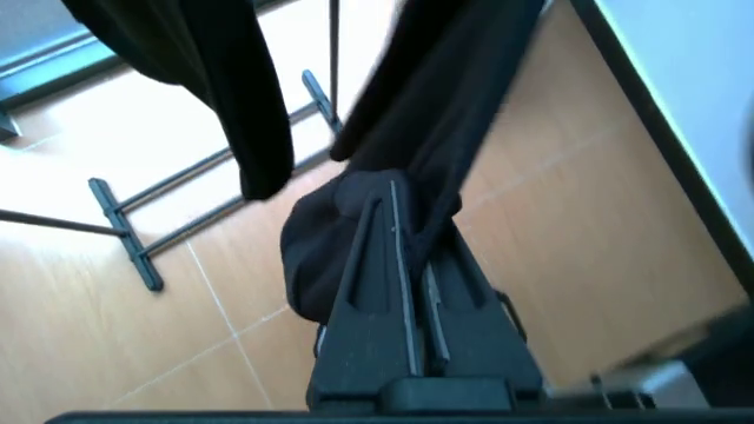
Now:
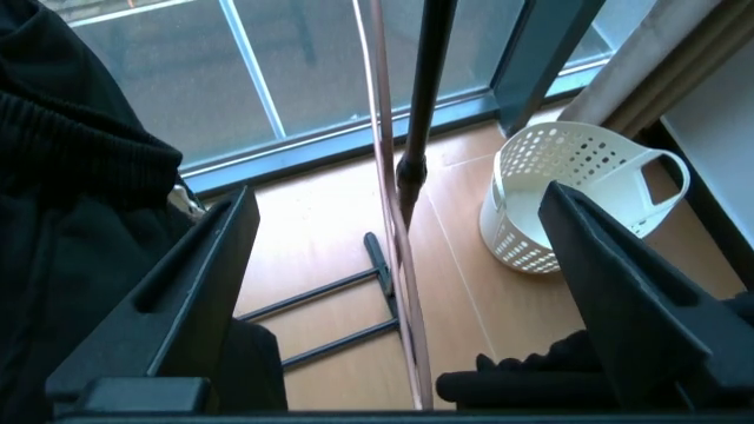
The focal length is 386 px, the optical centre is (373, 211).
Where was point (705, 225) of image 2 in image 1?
[590, 29]
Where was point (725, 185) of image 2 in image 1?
out of view
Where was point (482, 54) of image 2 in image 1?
out of view
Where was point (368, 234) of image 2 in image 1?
[303, 72]
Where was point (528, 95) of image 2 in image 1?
out of view
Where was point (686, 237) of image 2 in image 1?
[575, 42]
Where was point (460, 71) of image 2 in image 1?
out of view
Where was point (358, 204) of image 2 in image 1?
[289, 45]
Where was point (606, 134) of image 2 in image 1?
out of view
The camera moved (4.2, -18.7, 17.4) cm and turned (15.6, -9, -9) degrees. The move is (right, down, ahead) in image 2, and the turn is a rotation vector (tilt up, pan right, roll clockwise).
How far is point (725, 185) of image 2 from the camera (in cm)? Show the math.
In image 1: out of view, so can't triangulate
Depth by eye ≈ 112.3 cm
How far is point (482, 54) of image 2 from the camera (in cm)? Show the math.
In image 1: out of view, so can't triangulate
Depth by eye ≈ 117.6 cm
